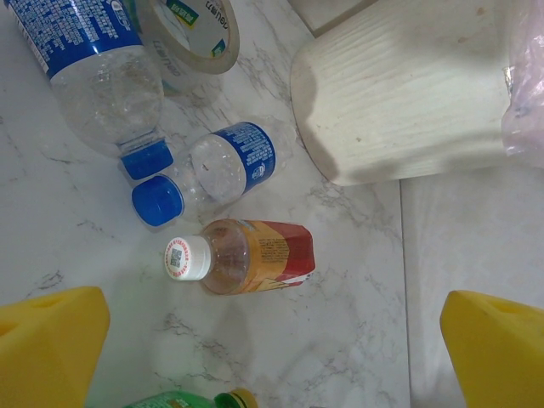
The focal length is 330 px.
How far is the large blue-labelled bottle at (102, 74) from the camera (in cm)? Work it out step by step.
True size ≈ 5.7 cm
Edge pixels: (57, 98), (145, 52)
Apparent size = √((145 − 57)² + (98 − 52)²) = 99 px
Depth = focal length × true size ÷ apparent size = 330 × 5.7 ÷ 99 = 19.0 cm
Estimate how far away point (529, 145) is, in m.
0.32
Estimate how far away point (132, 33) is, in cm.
18.7
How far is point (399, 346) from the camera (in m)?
0.60
